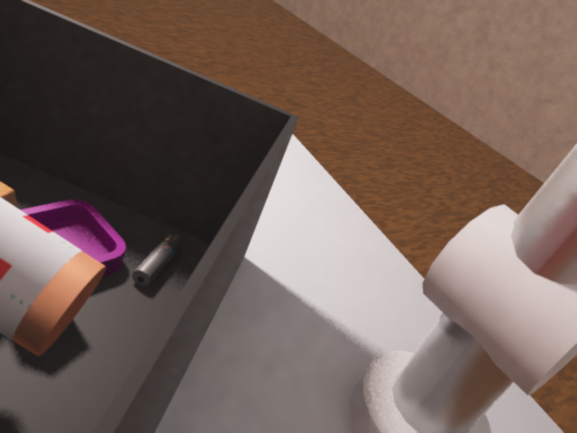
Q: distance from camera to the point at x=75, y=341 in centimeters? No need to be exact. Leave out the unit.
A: 41
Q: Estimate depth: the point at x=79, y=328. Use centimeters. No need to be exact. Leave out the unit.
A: 42
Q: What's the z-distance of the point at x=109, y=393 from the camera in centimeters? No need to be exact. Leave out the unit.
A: 39
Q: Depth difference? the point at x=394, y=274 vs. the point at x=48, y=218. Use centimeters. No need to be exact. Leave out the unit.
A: 14
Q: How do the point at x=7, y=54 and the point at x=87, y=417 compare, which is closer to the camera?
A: point at x=87, y=417
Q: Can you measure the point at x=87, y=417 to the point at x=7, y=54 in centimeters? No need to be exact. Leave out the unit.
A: 34
